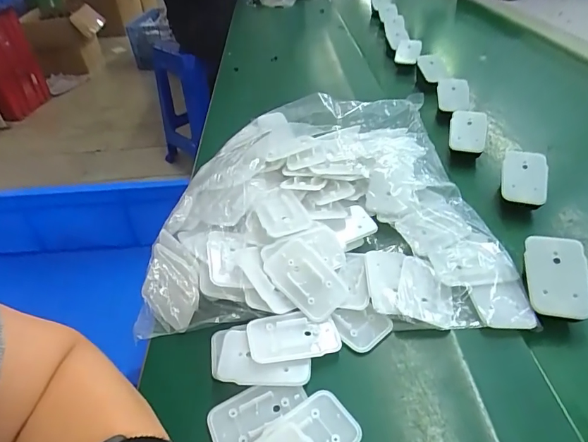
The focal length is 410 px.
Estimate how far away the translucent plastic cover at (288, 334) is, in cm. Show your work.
Opposite edges: (248, 344), (337, 330)
Physical size ≈ 7.1 cm
Apparent size = √((337 − 248)² + (344 − 330)²) = 90 px
Depth = focal length × physical size ÷ apparent size = 410 × 7.1 ÷ 90 = 32.3 cm
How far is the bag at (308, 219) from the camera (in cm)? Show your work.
Opposite edges: (133, 328), (537, 318)
Physical size ≈ 41.1 cm
Apparent size = √((537 − 133)² + (328 − 318)²) = 404 px
Depth = focal length × physical size ÷ apparent size = 410 × 41.1 ÷ 404 = 41.7 cm
